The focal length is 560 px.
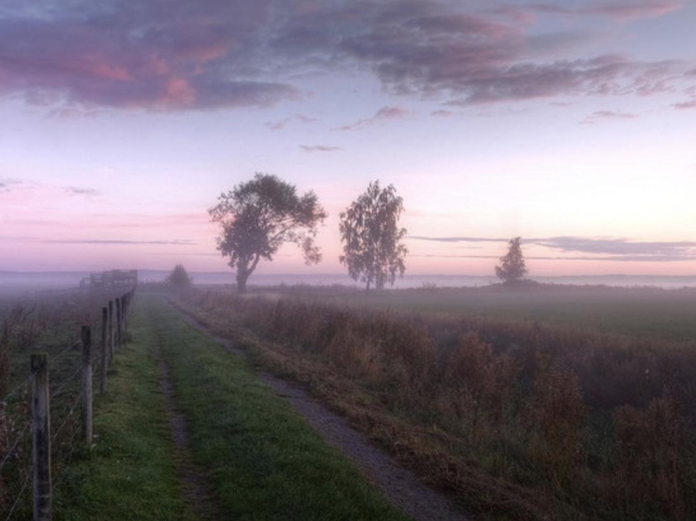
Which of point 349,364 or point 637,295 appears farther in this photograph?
point 637,295

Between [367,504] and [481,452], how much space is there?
13.7 ft

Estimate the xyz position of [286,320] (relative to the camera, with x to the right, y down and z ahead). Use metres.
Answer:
(-3.03, 2.94, 27.23)

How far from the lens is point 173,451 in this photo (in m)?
9.43

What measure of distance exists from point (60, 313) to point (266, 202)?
37041 millimetres

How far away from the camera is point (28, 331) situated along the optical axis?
840 inches

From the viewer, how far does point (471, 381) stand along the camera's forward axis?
17.4 meters

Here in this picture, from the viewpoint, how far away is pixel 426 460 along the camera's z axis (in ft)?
30.4

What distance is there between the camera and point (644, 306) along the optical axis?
49.3 metres

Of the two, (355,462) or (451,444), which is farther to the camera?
(451,444)

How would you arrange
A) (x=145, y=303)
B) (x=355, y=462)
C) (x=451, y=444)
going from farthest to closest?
1. (x=145, y=303)
2. (x=451, y=444)
3. (x=355, y=462)

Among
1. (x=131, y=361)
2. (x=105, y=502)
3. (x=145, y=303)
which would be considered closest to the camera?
(x=105, y=502)

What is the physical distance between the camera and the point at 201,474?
8444 mm

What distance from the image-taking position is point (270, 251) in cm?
7018

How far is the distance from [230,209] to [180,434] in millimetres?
61417

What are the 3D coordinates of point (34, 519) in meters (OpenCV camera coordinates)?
(-3.38, 2.80, 5.85)

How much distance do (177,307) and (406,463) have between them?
136 ft

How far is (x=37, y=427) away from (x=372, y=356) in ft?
47.3

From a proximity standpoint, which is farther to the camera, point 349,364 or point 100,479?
point 349,364

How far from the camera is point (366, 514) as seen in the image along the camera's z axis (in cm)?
702

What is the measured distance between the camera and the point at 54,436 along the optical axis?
8.70 metres

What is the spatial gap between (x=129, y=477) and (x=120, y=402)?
452cm

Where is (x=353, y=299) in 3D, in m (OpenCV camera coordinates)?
(0.58, 4.32, 62.84)
